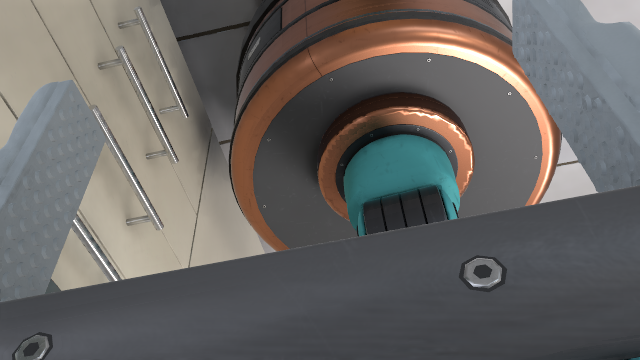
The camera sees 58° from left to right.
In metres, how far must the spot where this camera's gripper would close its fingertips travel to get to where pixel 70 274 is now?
0.556

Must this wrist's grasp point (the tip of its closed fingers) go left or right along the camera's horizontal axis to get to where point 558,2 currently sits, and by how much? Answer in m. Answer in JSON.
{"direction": "right", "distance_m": 0.058}

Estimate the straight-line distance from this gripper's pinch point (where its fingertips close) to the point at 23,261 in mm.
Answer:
77

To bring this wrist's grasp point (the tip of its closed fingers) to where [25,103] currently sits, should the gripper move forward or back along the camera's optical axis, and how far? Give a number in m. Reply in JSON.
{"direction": "forward", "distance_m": 0.452}

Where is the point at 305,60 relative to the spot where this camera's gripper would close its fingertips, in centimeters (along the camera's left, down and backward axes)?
(1.5, -15.2, -73.6)

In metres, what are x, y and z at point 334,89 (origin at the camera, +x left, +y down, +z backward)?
(-0.023, -0.141, -0.908)

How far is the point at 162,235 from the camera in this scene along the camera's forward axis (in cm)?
89.2

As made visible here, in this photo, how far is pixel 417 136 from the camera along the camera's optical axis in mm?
900

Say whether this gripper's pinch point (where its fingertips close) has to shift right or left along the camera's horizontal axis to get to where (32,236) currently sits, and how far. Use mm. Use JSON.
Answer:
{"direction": "left", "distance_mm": 52}

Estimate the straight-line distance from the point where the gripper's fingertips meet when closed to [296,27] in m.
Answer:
0.851

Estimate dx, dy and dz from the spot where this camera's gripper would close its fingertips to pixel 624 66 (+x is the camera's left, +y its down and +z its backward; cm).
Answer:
(-6.0, 1.0, 4.8)

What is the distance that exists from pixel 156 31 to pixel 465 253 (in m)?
1.066

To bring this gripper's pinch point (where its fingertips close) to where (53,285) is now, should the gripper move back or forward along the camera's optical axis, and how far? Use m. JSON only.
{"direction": "forward", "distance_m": 0.372}

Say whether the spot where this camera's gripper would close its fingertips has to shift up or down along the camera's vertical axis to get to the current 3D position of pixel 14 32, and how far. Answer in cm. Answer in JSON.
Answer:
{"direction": "up", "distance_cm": 12.4}

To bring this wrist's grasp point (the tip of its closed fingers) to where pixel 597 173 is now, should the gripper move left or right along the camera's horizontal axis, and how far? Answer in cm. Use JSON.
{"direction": "right", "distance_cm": 5.8}

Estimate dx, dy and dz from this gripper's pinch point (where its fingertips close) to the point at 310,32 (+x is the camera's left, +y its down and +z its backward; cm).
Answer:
(0.8, -20.5, -77.4)

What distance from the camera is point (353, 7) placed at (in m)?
0.926

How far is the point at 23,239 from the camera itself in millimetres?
116

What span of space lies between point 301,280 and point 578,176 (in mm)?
1736

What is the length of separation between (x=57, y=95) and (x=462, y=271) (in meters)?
0.118
